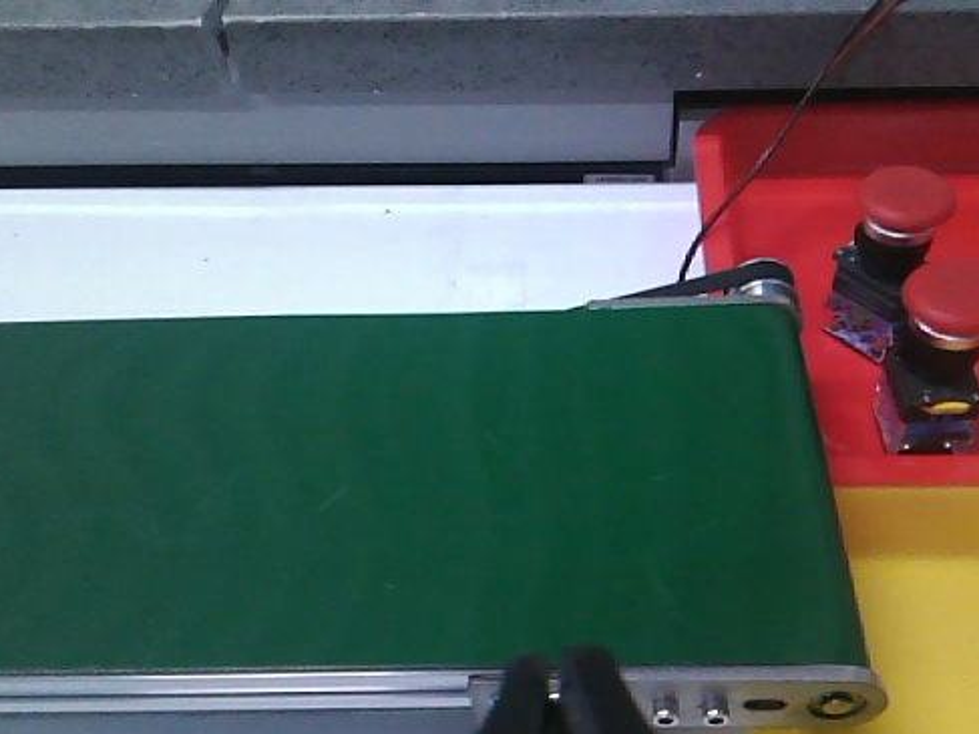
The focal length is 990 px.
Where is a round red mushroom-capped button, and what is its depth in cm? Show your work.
Location: (907, 200)
Edges: (861, 200), (955, 200)
Size in pixels = 955 − 861 = 94 px
Physical size ≈ 3.6 cm
Depth = focal length × physical size ÷ size in pixels = 990 × 3.6 ÷ 94 = 37.9 cm
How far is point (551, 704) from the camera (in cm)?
9.8
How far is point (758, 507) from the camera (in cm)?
30.5
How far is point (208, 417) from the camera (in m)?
0.34
